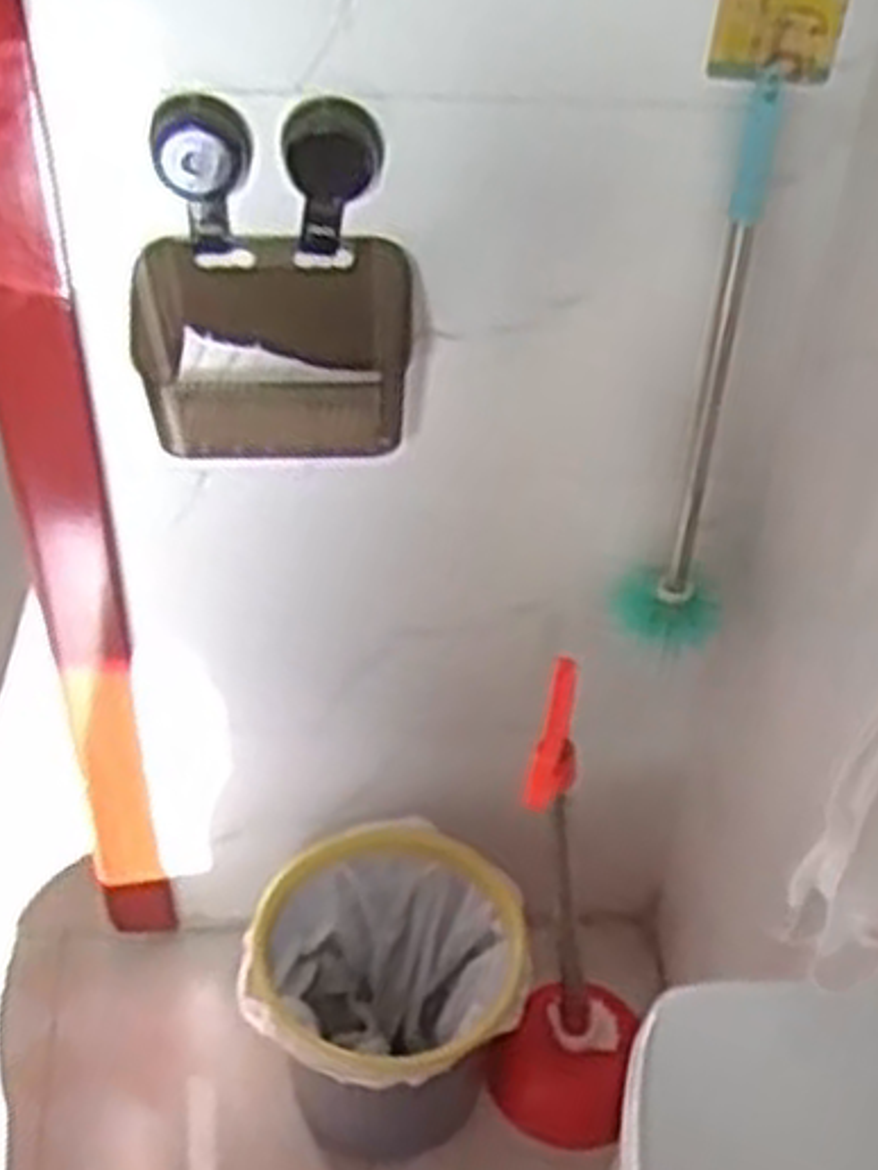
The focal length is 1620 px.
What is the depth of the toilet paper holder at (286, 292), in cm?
101.7
